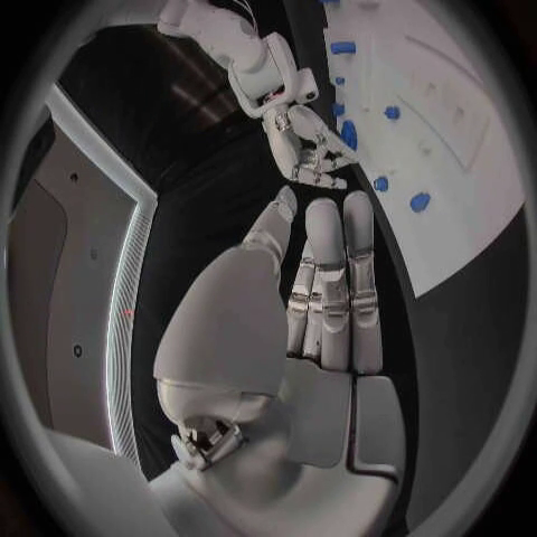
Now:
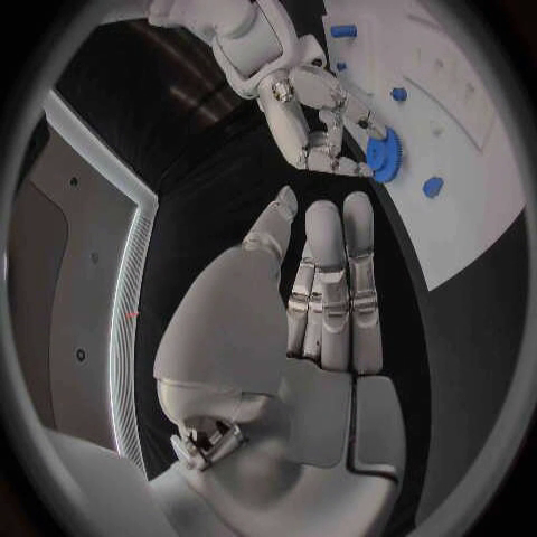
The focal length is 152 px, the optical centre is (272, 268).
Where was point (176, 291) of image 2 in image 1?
[174, 290]
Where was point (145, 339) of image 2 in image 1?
[143, 337]
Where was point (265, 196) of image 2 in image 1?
[264, 197]
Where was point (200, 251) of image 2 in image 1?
[199, 251]
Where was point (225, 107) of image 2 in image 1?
[226, 109]
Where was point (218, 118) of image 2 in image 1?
[219, 118]
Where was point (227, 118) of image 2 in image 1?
[228, 119]
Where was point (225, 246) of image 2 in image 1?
[225, 246]
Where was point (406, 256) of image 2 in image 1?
[396, 264]
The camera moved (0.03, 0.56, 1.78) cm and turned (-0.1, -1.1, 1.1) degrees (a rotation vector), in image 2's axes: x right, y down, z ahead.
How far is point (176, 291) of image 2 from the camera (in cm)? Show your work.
Same point in image 1: (174, 290)
Lens distortion: too large to triangulate
Depth by eye ≈ 89.8 cm
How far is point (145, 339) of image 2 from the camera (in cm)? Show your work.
Same point in image 1: (143, 337)
Lens distortion: too large to triangulate
Depth by eye ≈ 91.7 cm
